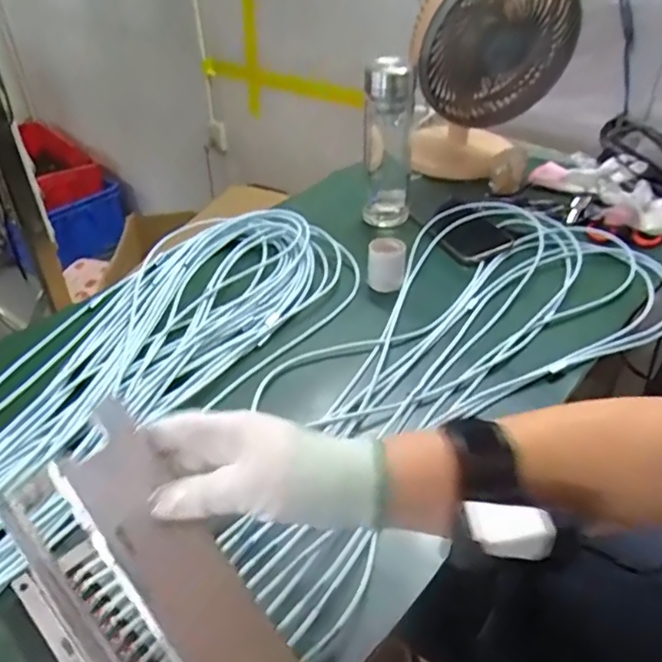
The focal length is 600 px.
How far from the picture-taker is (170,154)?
6.657ft

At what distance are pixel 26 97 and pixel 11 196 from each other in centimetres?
166.2

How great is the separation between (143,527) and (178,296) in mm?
377

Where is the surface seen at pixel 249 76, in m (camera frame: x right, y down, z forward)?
(-0.228, -0.710, 1.669)

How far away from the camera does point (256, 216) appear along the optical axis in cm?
79.3

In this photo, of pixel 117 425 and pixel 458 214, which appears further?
pixel 458 214

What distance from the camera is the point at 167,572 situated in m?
0.350

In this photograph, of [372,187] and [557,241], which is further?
[372,187]

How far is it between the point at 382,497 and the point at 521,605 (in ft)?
0.666

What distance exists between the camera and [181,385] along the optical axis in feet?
1.906

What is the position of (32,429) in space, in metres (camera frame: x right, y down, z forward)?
(-0.269, 0.089, 0.540)

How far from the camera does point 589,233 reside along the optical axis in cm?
78.9

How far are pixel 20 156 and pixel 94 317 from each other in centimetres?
59.1

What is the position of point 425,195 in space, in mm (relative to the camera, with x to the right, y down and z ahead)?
(155, -222, 978)

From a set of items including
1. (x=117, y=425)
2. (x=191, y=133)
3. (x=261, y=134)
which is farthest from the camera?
(x=191, y=133)

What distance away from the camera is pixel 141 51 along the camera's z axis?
1.877 meters

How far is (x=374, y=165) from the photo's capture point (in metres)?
0.841

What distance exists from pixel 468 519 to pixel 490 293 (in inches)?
17.45

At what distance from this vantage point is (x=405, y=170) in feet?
2.774

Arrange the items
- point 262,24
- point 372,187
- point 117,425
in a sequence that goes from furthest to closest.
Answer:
point 262,24 → point 372,187 → point 117,425

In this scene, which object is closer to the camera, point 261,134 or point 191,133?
point 261,134

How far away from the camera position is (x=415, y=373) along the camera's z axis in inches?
24.95

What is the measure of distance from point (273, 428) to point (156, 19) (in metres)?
1.806
